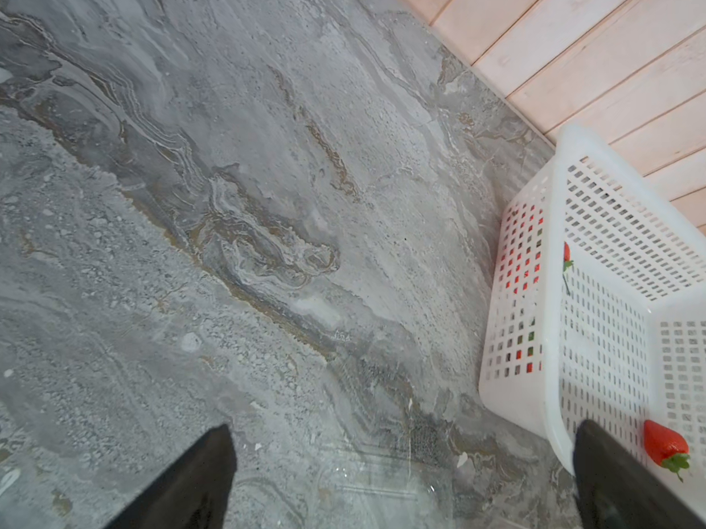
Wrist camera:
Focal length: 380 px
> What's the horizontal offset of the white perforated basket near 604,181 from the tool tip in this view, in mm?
right: 194
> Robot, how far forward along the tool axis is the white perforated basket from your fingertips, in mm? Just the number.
282
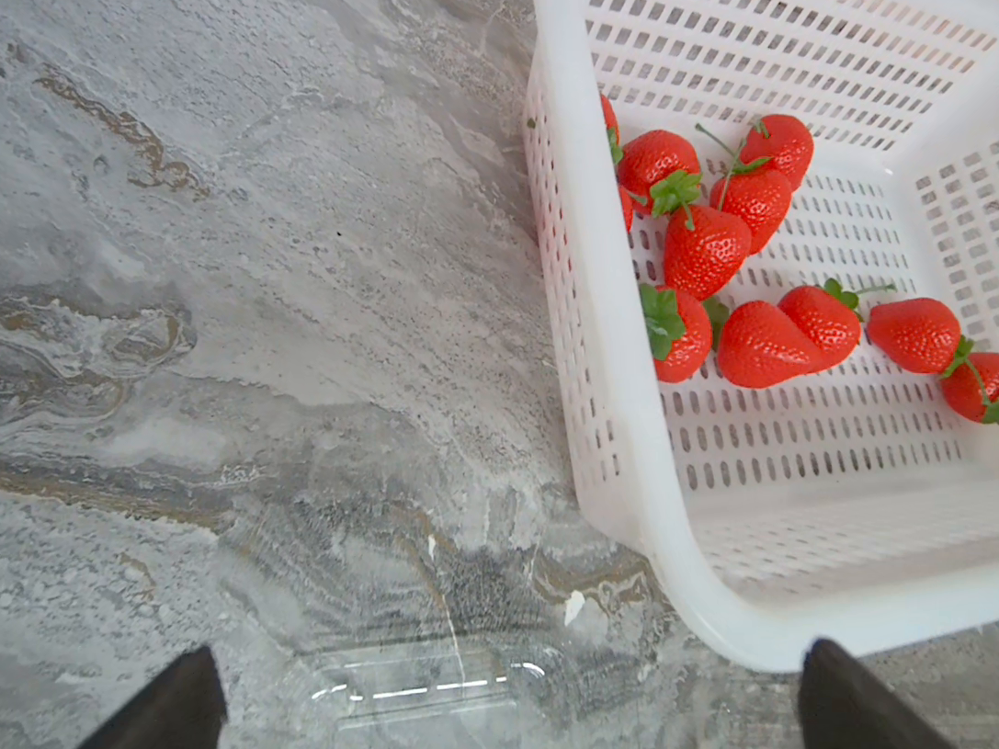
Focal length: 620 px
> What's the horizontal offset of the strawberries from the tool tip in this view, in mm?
right: 91
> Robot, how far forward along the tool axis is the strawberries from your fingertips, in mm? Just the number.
205
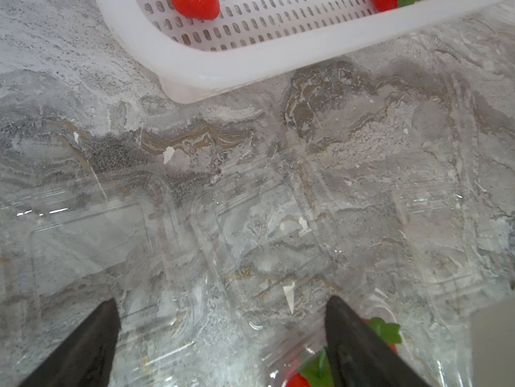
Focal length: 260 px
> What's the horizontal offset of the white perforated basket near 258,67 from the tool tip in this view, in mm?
right: 15
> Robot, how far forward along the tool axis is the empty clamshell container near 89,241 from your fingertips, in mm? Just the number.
62
